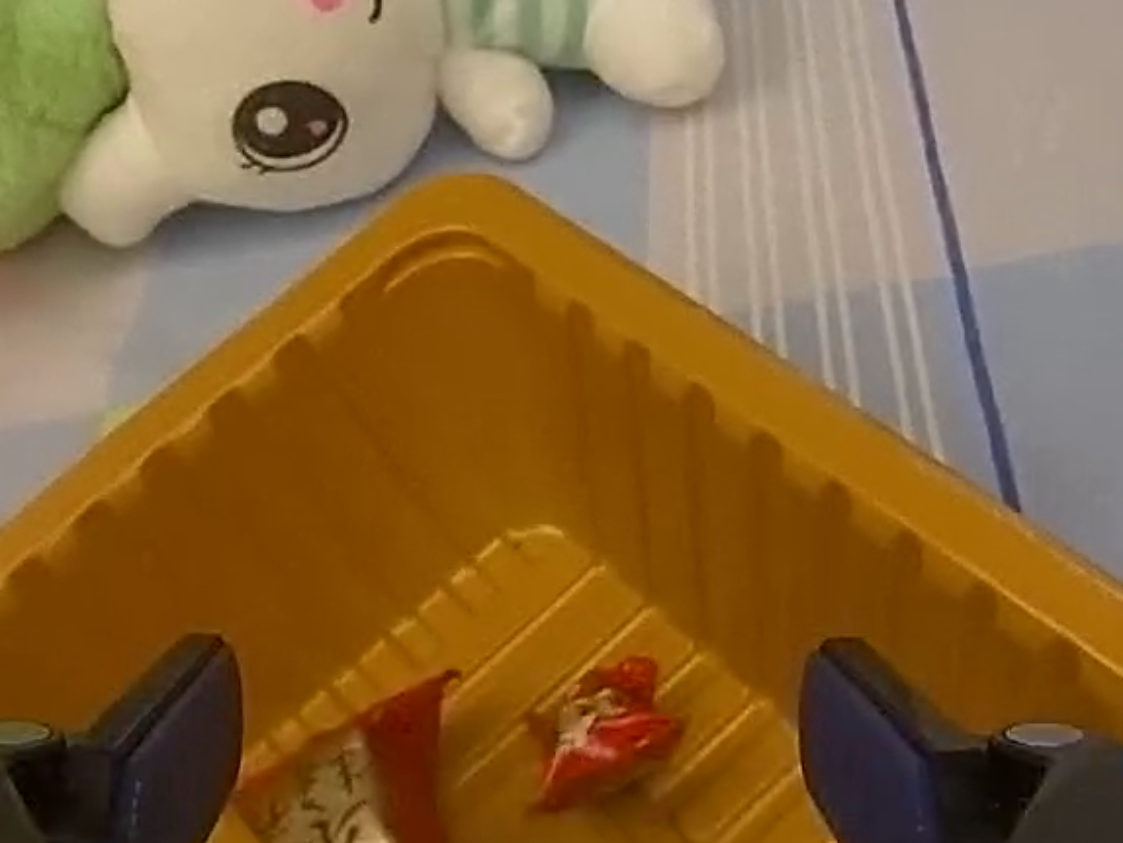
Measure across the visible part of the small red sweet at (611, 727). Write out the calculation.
Actual size ≈ 2.2 cm
Edges: (544, 754), (664, 707)
Size in the image = √((664 − 544)² + (754 − 707)²) = 129 px
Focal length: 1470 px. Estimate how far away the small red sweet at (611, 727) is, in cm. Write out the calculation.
Distance from the camera = focal length × actual size ÷ size in the image = 1470 × 2.2 ÷ 129 = 25.1 cm
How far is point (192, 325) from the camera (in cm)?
39.3
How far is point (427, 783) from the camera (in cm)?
24.9
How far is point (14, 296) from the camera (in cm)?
43.2
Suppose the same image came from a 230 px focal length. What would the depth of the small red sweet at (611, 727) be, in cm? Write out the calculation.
Distance from the camera = focal length × actual size ÷ size in the image = 230 × 2.2 ÷ 129 = 3.9 cm
